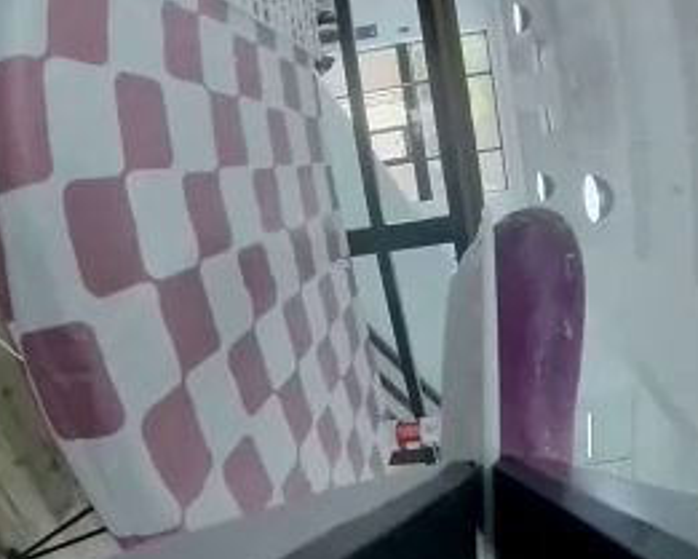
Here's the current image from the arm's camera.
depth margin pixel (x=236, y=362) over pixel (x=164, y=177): 7 centimeters.
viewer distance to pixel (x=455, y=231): 89 centimeters.
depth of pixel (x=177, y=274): 40 centimeters.
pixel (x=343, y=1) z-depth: 84 centimeters.
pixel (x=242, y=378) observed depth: 47 centimeters.
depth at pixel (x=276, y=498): 48 centimeters.
